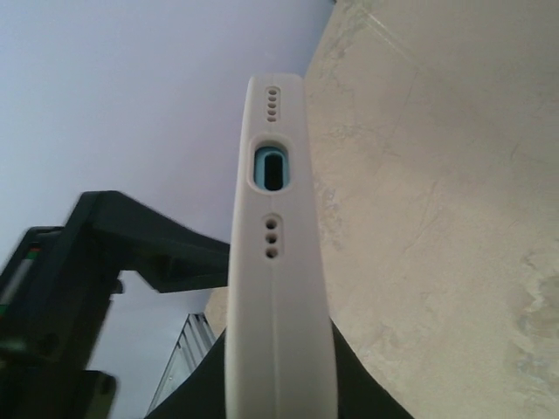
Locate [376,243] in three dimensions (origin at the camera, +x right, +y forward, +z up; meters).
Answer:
(0.112, 0.392, -0.041)

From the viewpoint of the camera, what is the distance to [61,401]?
0.448 ft

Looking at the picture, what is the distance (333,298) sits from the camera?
42.2cm

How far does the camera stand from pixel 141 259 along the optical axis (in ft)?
0.524

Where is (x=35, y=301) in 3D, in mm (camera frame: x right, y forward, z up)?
(-88, 121, -34)

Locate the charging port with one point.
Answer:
[272,168]

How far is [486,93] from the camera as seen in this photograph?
0.336m

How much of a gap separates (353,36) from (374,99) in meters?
0.153

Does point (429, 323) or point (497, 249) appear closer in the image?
point (497, 249)

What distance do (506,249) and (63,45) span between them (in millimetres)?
617

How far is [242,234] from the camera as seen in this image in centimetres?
6.7

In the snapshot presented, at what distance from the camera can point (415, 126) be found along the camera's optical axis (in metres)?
0.397

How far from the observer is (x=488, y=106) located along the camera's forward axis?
330mm

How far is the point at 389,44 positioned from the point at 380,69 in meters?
0.037

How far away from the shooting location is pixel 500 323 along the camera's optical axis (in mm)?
270

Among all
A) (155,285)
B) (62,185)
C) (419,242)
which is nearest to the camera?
(155,285)

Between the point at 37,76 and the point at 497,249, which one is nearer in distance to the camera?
the point at 497,249

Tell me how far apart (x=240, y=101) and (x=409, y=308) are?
47.6 centimetres
